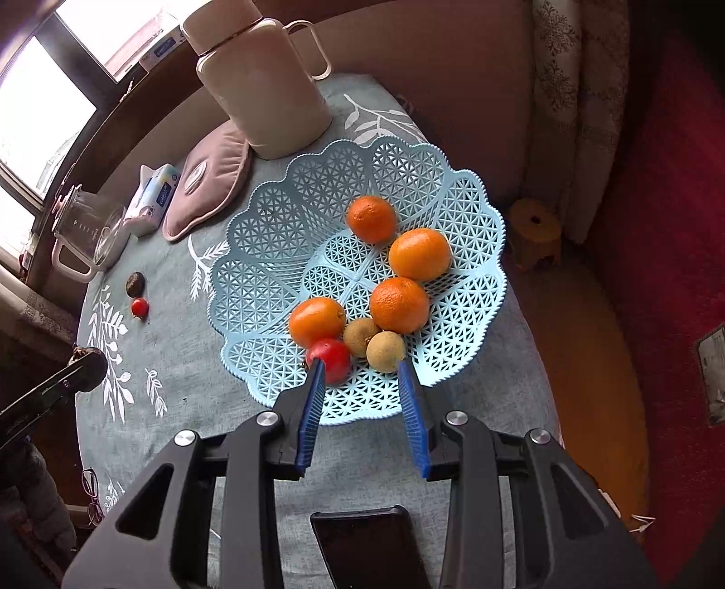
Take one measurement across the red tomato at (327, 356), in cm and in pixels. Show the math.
Actual size ≈ 3.0 cm
Edges: (313, 343), (347, 375)
Size in pixels = √((347 − 313)² + (375 − 343)²) = 47 px
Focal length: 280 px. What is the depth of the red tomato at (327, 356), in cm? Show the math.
Depth = focal length × actual size / size in pixels = 280 × 3.0 / 47 = 17.9 cm
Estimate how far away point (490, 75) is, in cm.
47.1
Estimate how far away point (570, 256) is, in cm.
80.5
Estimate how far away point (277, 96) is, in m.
0.26
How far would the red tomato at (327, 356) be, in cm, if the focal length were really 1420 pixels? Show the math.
Depth = focal length × actual size / size in pixels = 1420 × 3.0 / 47 = 90.6 cm
